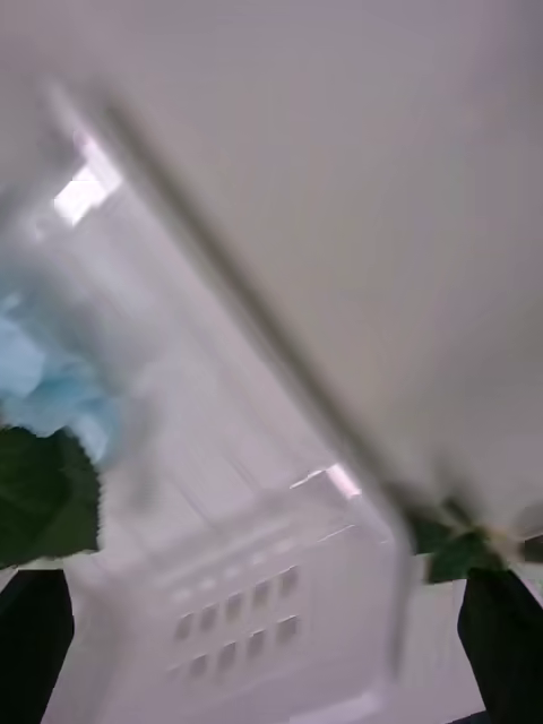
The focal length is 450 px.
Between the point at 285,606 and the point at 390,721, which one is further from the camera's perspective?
the point at 390,721

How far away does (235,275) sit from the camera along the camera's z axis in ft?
0.905

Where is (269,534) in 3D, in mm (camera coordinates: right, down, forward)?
(1, 129, 331)

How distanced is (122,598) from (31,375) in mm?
237

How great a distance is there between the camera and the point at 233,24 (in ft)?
0.754

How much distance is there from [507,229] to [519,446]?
144 millimetres

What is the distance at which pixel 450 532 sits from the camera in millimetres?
324

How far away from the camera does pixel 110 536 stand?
34.8 centimetres

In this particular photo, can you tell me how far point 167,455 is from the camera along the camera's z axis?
0.316m

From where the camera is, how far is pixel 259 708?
25.4 cm

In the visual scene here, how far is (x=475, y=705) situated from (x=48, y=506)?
0.402m

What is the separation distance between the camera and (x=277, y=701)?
249mm

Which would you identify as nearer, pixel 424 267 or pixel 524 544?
pixel 424 267

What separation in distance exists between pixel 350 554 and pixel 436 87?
11.17 inches

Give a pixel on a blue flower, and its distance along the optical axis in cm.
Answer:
(46, 373), 23.6 cm

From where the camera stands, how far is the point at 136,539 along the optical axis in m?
0.346

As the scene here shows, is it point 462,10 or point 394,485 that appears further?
point 394,485

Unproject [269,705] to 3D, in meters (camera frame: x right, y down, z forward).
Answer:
(0.000, 0.197, 0.251)
